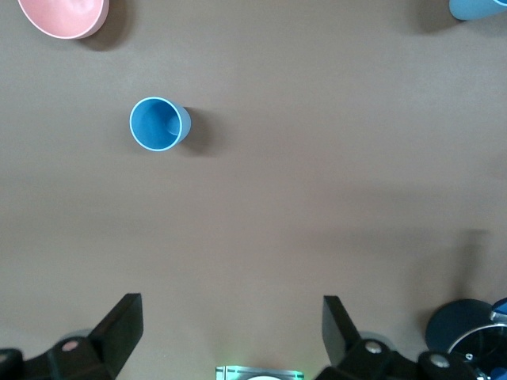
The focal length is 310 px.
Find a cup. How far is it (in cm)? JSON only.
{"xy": [161, 123], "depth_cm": 54.4}
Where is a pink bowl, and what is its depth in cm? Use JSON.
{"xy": [62, 19], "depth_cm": 50.7}
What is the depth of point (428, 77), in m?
0.513
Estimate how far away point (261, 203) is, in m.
0.584
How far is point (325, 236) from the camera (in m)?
0.595
